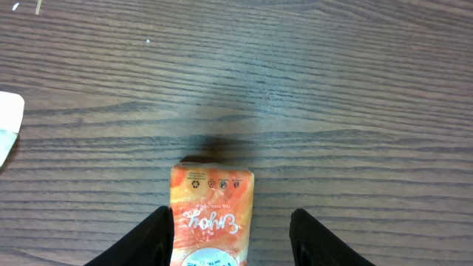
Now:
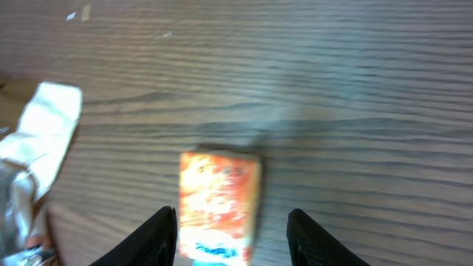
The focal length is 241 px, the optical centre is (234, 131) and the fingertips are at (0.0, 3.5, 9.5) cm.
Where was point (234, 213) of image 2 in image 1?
[231, 227]
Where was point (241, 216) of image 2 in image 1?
[237, 230]
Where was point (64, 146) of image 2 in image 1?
out of view
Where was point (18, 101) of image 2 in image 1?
out of view
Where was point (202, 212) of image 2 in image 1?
[196, 229]
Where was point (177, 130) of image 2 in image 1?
[157, 143]
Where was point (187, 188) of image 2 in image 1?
[179, 206]
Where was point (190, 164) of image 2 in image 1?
[183, 179]
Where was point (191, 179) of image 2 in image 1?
[183, 194]
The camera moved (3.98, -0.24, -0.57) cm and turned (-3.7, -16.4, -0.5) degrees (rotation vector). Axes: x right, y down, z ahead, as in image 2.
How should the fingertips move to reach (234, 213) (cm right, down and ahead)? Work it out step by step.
In image 1: (231, 227)
Lens distortion: small
With the camera's turn undone = (231, 227) rotated by (3.7, 16.4, 0.5) degrees = (300, 213)
Shift in x = 300 − 234 = 66 px
Pixels from centre = 300 − 234 = 66 px
Depth = (focal length × move right − pixels from centre × move ahead) ÷ shift = (241 × 3.98 − 66 × (-0.57)) ÷ 66 = (959.18 − (-37.62)) ÷ 66 = 996.8 ÷ 66 = 15.1 cm
Right of the camera = (x − centre x) × depth ÷ focal length = (234 − 234) × 15.1 ÷ 241 = 0.0 cm
Down from the camera = (y − centre y) × depth ÷ focal length = (213 − 131) × 15.1 ÷ 241 = 5.1 cm
From the fingertips = (right, down, depth) − fingertips = (0.0, 5.1, 15.1) − (0.0, 3.5, 9.5) = (0.0, 1.6, 5.6) cm
Is that point where the fingertips would close? no
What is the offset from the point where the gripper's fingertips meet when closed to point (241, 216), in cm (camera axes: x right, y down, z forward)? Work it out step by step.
In image 1: (237, 230)
Lens distortion: small
With the camera's turn undone = (237, 230) rotated by (3.7, 16.4, 0.5) degrees = (306, 216)
Shift in x = 306 − 241 = 65 px
Pixels from centre = 306 − 234 = 72 px
Depth = (focal length × move right − pixels from centre × move ahead) ÷ shift = (241 × 3.98 − 72 × (-0.57)) ÷ 65 = (959.18 − (-41.04)) ÷ 65 = 1000.22 ÷ 65 = 15.4 cm
Right of the camera = (x − centre x) × depth ÷ focal length = (241 − 234) × 15.4 ÷ 241 = 0.4 cm
Down from the camera = (y − centre y) × depth ÷ focal length = (216 − 131) × 15.4 ÷ 241 = 5.4 cm
From the fingertips = (right, down, depth) − fingertips = (0.4, 5.4, 15.4) − (0.0, 3.5, 9.5) = (0.4, 1.9, 5.9) cm
Is that point where the fingertips would close? no
